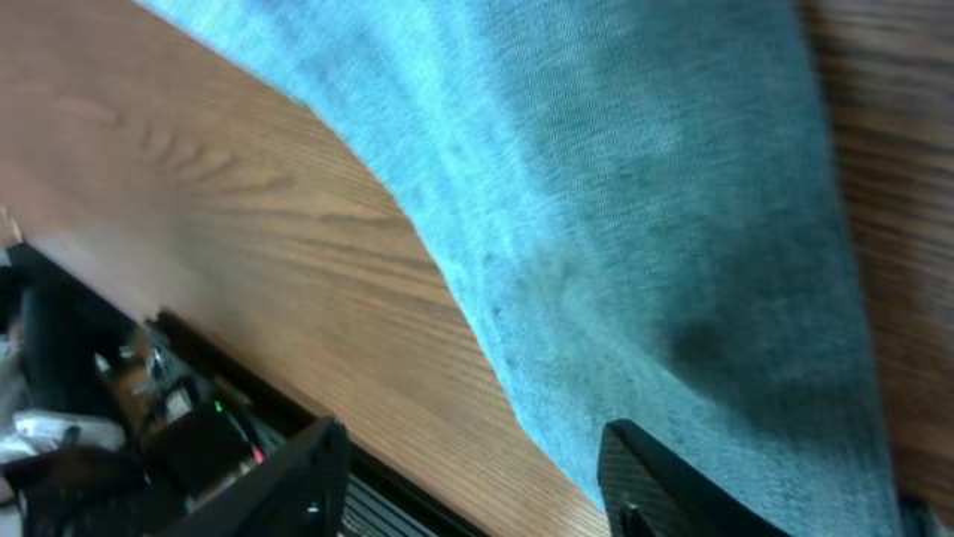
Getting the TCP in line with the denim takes 3.1cm right and 4.9cm up.
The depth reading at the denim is 13.3cm.
